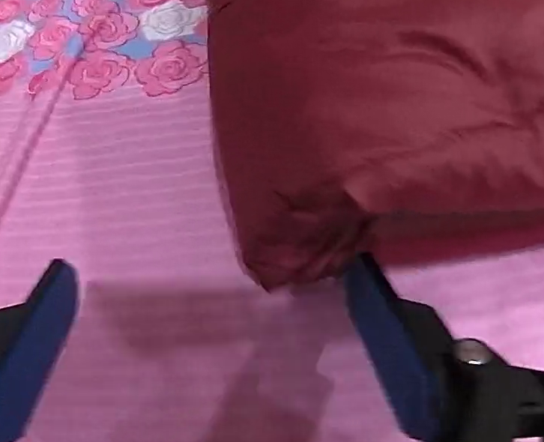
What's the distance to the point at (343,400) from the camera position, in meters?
0.119 m
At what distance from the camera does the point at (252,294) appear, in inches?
5.4 in
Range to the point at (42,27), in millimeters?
211 mm
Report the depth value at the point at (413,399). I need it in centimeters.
7.9 cm
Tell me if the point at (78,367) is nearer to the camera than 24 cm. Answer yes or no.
yes
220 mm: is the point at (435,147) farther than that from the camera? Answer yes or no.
no
